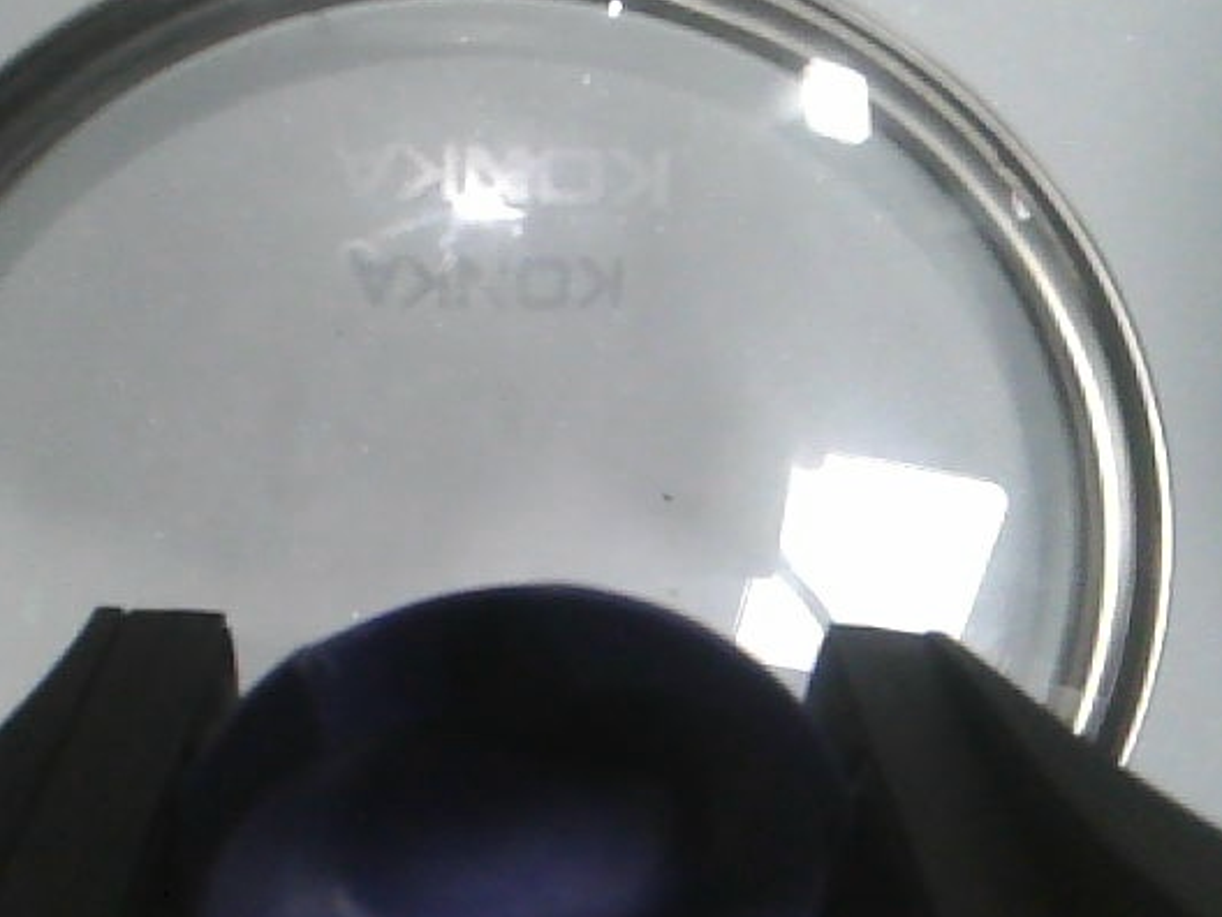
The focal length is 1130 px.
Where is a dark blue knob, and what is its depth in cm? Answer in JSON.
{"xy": [519, 841], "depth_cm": 9.4}
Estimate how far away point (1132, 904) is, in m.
0.073
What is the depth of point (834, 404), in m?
0.148
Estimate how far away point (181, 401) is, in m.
0.145
